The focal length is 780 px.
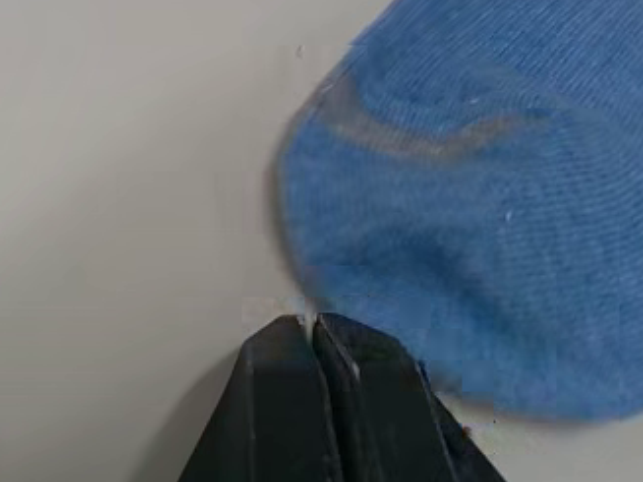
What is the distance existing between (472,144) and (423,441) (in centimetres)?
5.3

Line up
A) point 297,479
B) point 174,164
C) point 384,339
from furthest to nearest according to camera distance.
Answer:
point 174,164 > point 384,339 > point 297,479

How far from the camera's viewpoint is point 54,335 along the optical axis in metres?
0.097

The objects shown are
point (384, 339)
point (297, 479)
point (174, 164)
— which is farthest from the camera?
point (174, 164)

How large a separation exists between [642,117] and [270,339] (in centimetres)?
7.0

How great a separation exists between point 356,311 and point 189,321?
2.2 cm

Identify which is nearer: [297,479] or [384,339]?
[297,479]

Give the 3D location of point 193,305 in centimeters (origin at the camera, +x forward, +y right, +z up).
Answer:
(10.3, -1.7, -0.9)

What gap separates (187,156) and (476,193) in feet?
0.135

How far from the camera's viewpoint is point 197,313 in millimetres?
103

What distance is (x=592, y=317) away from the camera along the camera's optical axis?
0.343 feet

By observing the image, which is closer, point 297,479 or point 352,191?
point 297,479

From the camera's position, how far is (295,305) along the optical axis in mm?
104

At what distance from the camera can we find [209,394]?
0.324 ft

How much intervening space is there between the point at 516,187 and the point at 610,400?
3.0 centimetres

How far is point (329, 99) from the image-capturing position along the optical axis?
11.6cm

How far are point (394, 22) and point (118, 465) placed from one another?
76 millimetres

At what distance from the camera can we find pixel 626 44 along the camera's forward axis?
129 millimetres

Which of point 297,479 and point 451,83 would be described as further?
point 451,83

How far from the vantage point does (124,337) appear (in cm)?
10.0

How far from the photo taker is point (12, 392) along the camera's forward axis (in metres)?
0.093

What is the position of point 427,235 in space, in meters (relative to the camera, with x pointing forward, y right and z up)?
(0.102, 0.013, 0.001)

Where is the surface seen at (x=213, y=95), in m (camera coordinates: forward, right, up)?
(0.119, -0.017, 0.022)
